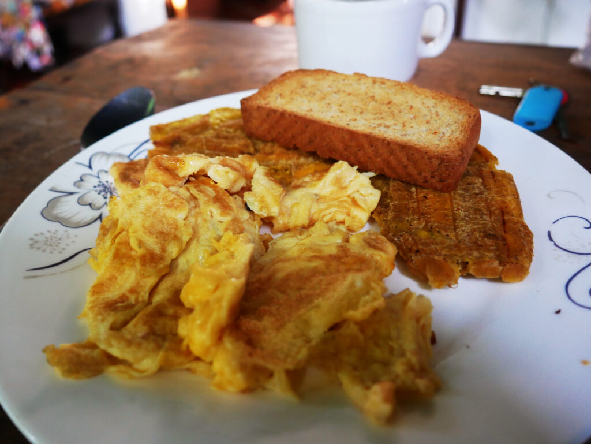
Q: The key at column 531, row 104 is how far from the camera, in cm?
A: Looks like 35.3 cm.
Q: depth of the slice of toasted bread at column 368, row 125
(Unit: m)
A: About 0.311 m.
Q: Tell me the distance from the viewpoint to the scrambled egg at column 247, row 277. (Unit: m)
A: Depth: 0.237 m.
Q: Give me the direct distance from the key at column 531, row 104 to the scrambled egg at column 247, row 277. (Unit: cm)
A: About 20.5 cm.
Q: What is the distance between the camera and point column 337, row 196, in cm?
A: Depth: 28.6 cm.
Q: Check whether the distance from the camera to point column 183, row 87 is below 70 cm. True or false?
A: true
